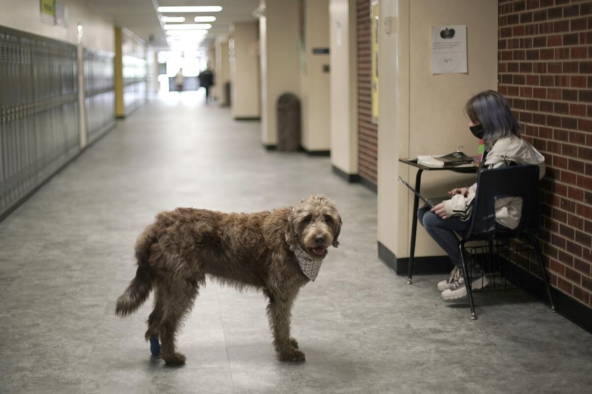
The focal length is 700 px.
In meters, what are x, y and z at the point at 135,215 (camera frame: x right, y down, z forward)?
(-1.56, 0.18, 6.81)

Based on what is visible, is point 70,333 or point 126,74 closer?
point 70,333

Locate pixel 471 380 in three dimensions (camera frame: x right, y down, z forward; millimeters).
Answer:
(760, 798, 3037)

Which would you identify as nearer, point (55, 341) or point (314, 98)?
point (55, 341)

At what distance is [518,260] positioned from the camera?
173 inches

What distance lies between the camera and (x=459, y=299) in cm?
421

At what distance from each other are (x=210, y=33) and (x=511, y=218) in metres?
24.7

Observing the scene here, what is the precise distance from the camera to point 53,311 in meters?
4.07

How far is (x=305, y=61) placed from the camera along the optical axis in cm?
1111

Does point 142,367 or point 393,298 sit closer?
point 142,367

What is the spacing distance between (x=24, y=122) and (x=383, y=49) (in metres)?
4.50

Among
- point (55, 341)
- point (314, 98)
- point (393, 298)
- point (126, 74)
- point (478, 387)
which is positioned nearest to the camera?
point (478, 387)

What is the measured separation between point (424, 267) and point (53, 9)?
7.13m

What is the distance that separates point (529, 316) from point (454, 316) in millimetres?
402

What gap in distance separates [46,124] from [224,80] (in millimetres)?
19143

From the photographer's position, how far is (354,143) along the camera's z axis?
347 inches

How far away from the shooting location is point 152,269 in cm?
314

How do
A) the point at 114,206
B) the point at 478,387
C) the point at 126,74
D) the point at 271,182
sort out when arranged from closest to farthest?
1. the point at 478,387
2. the point at 114,206
3. the point at 271,182
4. the point at 126,74

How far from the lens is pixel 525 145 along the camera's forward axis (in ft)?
12.6

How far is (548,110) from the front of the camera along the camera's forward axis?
3998mm

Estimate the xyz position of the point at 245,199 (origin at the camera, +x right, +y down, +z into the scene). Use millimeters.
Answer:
(-544, 29, 7613)

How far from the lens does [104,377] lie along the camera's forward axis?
3.12m

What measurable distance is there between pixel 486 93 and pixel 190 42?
33336 mm
